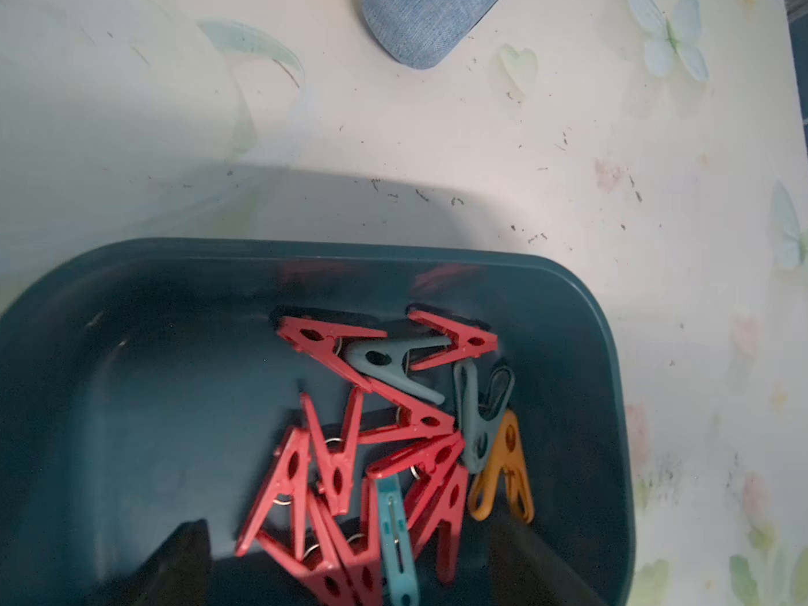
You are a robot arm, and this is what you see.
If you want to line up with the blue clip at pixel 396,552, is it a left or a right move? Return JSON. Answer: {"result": "right"}
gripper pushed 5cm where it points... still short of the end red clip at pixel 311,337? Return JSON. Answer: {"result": true}
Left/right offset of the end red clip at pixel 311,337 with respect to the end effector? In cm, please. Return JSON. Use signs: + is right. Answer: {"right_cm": -1.8}
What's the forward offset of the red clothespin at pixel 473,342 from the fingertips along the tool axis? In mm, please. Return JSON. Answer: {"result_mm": 128}
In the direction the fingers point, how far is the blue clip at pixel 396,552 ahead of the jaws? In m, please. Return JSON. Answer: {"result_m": 0.053}
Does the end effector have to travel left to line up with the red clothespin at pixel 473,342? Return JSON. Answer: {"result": false}
